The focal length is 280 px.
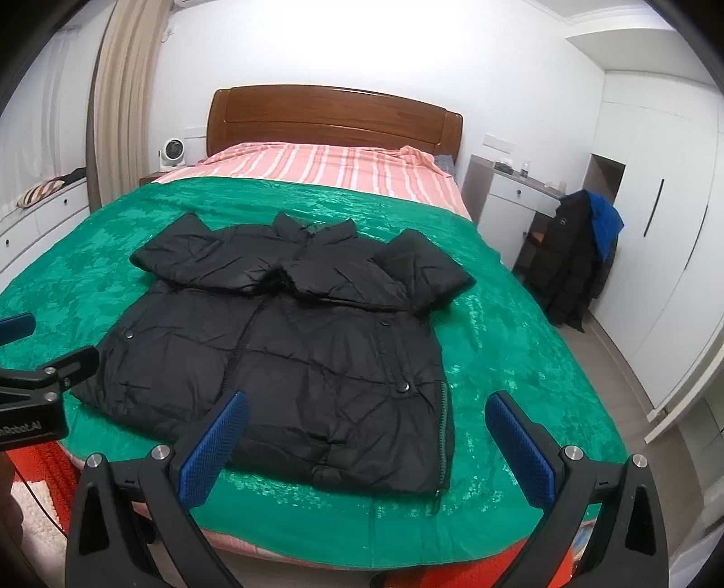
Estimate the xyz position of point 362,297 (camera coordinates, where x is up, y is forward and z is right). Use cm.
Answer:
(1.7, 39.8, -0.4)

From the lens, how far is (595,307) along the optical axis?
164.9 cm

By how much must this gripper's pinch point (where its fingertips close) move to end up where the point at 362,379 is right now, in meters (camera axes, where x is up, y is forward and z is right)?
(-0.038, 0.168, -0.004)

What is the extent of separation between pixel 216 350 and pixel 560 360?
546mm

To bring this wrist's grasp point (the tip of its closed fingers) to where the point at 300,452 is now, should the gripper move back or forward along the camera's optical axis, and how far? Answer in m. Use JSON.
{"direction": "forward", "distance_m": 0.093}

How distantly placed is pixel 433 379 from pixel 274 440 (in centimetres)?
18.0

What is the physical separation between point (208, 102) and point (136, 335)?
7.122 ft

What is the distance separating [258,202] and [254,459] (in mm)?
833

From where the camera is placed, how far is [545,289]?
148.1cm

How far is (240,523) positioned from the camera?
17.8 centimetres

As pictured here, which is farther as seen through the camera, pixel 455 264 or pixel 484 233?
pixel 484 233

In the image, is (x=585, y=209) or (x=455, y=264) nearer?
(x=455, y=264)

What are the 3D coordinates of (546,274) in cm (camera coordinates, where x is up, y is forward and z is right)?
(21.6, 143.6, 110.2)

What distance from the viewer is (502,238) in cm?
169.0

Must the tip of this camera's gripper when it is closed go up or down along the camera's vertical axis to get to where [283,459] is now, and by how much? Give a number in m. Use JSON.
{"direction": "down", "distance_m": 0.098}

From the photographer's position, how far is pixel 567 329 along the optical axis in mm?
1594

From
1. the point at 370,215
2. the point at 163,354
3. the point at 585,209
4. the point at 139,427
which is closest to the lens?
the point at 139,427

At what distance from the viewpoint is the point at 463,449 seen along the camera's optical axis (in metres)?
0.280

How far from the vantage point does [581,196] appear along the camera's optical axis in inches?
46.40

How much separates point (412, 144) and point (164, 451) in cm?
199.1

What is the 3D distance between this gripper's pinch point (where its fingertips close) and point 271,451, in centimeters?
15.2

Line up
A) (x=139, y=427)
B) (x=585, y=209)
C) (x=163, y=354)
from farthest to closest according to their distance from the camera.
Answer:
(x=585, y=209) → (x=163, y=354) → (x=139, y=427)

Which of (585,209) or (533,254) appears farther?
(533,254)

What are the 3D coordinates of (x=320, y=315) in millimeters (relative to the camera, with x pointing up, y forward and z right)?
(-7, 358, -58)

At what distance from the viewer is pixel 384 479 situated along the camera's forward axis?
215 millimetres

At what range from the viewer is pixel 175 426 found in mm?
213

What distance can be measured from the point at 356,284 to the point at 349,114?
5.505 ft
